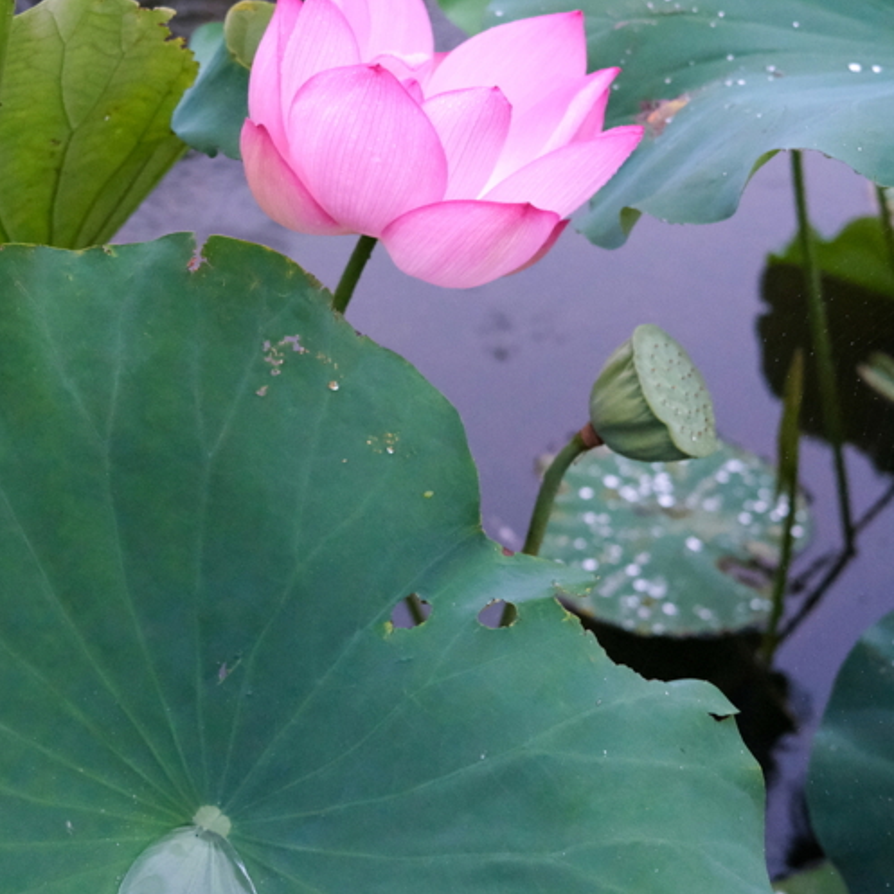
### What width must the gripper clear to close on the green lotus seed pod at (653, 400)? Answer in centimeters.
approximately 6 centimeters

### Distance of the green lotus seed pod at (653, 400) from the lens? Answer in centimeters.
approximately 84 centimeters

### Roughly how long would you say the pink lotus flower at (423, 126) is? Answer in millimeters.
approximately 157 millimeters

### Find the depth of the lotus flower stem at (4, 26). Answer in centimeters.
approximately 82 centimeters

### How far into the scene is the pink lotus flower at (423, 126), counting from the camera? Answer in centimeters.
approximately 78 centimeters

